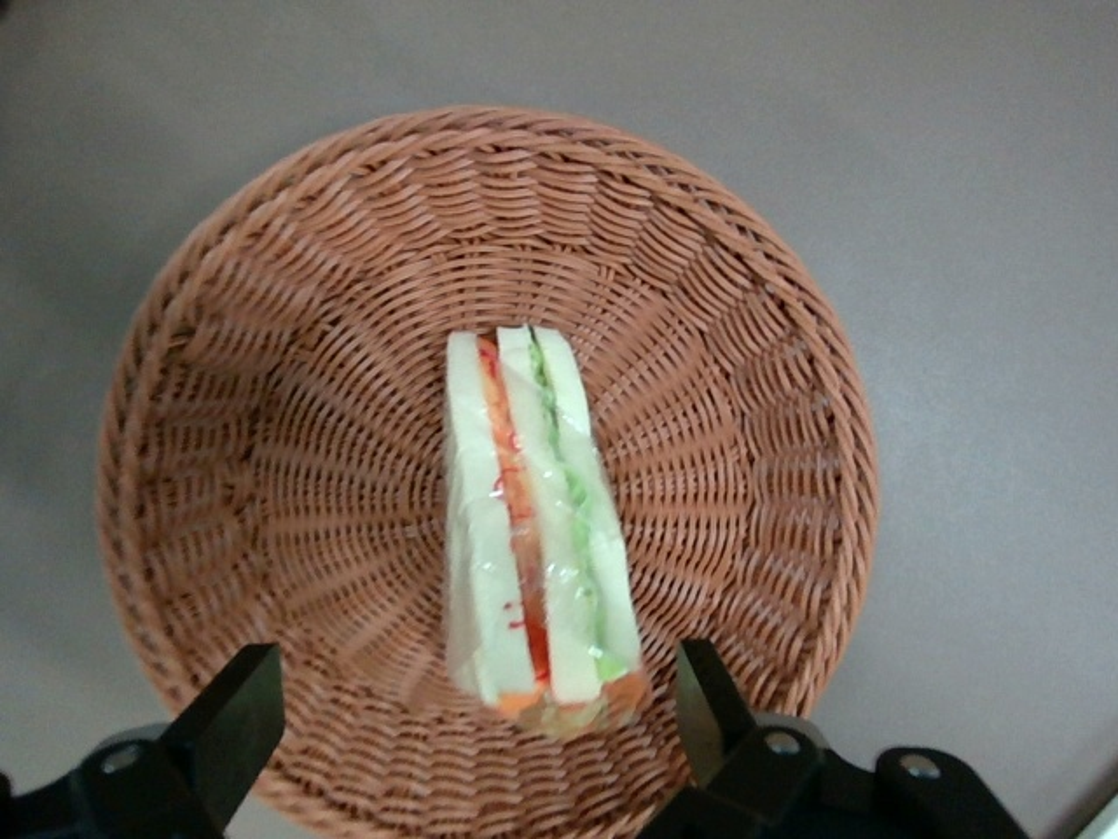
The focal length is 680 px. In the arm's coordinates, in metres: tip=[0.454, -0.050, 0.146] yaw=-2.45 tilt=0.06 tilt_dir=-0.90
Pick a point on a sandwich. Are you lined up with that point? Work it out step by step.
Sandwich: pixel (533, 526)
Going straight down, the gripper lands at: (519, 609)
Gap right in the image ≈ 0.004 m
Gap up in the image ≈ 0.019 m
Image right, in the arm's axes = (cos(yaw), sin(yaw)) = (cos(-2.45), sin(-2.45)) = (-0.770, -0.638)
Image up, in the arm's axes = (-sin(yaw), cos(yaw)) = (0.638, -0.770)
Move = gap right × image right + gap up × image up = 0.004 × (-0.770, -0.638) + 0.019 × (0.638, -0.770) = (0.009, -0.017) m
New position = tip + move = (0.454, -0.050) + (0.009, -0.017) = (0.463, -0.067) m
Distance to move = √(0.009² + (-0.017)²) = 0.019 m
Lined up (within 0.02 m)? 0.019 < 0.02, so yes
